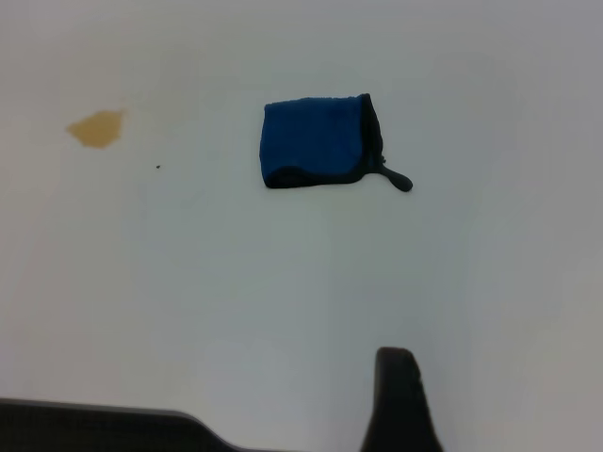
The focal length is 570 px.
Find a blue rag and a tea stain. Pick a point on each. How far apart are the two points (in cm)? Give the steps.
Blue rag: pixel (315, 141), depth: about 59.2 cm
Tea stain: pixel (98, 129), depth: about 62.9 cm
Difference across the image: about 23.6 cm
Depth difference = 62.9 - 59.2 = 3.7 cm
Distance = sqrt(difference across the image^2 + depth difference^2) = sqrt(23.6^2 + 3.7^2) = 23.9 cm
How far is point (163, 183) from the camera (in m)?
0.59
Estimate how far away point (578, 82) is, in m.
0.64
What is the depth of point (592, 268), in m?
0.52
